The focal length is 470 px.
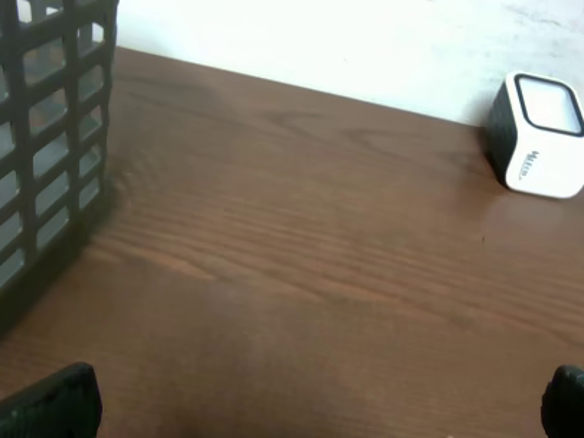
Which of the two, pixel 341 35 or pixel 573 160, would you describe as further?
pixel 341 35

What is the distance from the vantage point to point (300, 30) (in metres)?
0.552

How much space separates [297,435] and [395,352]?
85 mm

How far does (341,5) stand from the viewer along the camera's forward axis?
0.529 metres

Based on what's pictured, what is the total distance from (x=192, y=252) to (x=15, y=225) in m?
0.122

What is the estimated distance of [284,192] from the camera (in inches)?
15.86

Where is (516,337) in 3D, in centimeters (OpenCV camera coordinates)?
(15.6, 8.3, 31.4)

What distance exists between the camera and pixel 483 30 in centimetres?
52.4

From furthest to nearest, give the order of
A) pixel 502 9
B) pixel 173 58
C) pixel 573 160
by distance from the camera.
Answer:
pixel 173 58
pixel 502 9
pixel 573 160

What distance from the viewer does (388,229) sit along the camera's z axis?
38.7 cm

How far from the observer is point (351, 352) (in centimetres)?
28.3

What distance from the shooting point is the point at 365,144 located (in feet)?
1.634

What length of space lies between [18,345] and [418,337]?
232 millimetres

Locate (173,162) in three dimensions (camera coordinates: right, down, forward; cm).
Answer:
(-10.1, -4.9, 41.1)

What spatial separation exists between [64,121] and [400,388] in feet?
0.745

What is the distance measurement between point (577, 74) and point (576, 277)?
0.293m

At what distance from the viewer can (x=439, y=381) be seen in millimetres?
276

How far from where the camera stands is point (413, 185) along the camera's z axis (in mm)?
451

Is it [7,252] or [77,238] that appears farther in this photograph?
[77,238]

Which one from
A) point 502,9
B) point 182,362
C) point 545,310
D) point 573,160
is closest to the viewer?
point 182,362

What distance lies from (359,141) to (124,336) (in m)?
0.324

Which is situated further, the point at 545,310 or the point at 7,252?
the point at 545,310

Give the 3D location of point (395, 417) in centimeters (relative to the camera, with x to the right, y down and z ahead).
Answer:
(5.7, 11.0, 25.4)
